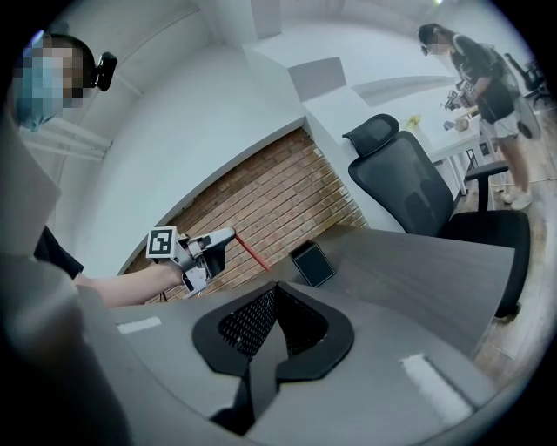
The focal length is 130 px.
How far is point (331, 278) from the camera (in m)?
0.363
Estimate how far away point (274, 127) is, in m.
0.688
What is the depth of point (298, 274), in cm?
50.8
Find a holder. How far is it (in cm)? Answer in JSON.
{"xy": [312, 264], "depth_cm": 36.7}
